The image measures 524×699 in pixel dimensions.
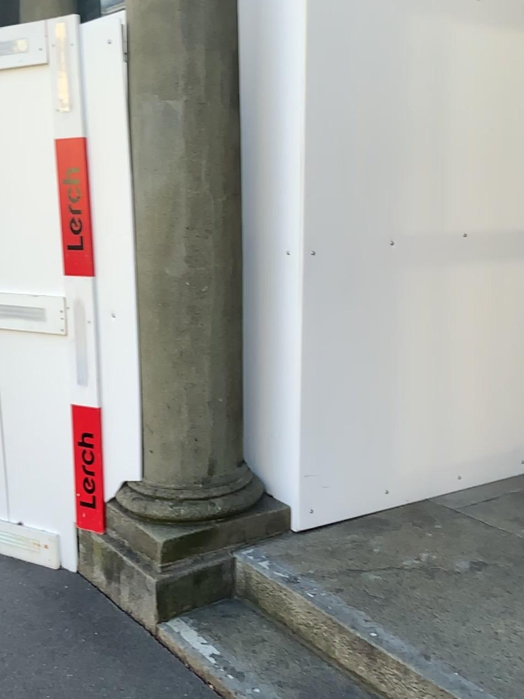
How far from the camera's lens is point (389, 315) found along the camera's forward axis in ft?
11.2

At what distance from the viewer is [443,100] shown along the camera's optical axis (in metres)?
3.42

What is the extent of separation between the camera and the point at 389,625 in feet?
8.76

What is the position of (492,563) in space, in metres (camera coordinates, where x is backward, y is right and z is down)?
(-3.06, 0.81, 0.75)

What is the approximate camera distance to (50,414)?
3539mm

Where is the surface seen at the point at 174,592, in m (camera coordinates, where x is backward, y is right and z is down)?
(-3.11, -0.31, 0.86)

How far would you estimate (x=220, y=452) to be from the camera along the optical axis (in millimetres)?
3293

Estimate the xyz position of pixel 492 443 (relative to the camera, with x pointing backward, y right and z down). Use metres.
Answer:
(-3.93, 1.04, 0.42)

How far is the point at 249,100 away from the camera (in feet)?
10.9

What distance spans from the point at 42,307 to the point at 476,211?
180cm

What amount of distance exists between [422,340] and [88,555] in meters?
1.58

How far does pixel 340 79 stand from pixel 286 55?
0.73ft

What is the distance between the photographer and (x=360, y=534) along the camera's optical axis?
3.34m

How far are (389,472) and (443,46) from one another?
1691mm

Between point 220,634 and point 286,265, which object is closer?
point 220,634

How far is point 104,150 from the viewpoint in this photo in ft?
10.3

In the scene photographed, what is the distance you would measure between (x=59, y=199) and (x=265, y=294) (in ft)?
2.79

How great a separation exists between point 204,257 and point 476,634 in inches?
59.9

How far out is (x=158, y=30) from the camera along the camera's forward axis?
297 cm
